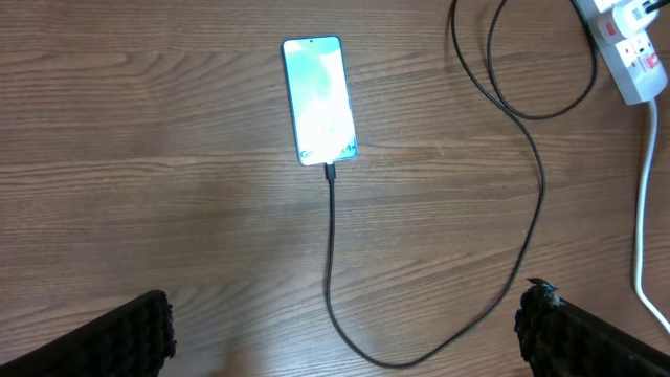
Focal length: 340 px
**In the direction the gripper is pointing, how far off is the phone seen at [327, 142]? [inches]**
Projected onto the approach axis, the distance from the fingertips to the phone comes to 13.6 in.

**Does reaching the phone mean moving the hand left or right?**
The lateral correction needed for the phone is to the left.

